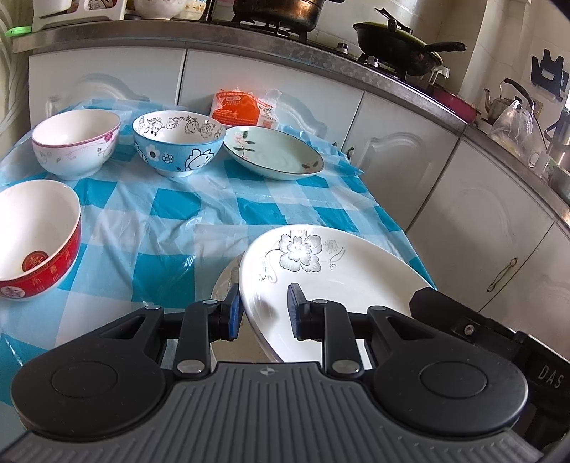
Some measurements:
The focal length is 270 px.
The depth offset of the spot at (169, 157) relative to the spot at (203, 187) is -52 millimetres.
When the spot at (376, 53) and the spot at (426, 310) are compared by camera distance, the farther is the spot at (376, 53).
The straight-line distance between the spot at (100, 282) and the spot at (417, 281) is 261 millimetres.
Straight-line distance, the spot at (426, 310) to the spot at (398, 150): 667 millimetres.
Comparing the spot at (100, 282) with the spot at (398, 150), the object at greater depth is the spot at (398, 150).
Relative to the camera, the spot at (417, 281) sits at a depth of 194 millimetres.
